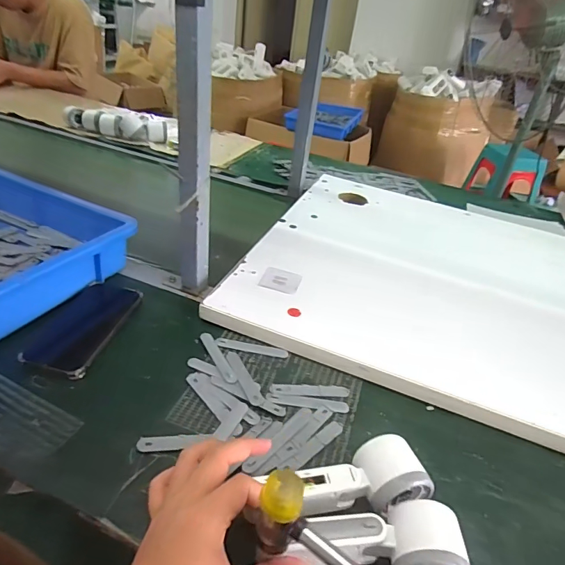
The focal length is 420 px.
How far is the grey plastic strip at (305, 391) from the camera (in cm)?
51.2
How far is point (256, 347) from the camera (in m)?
0.56
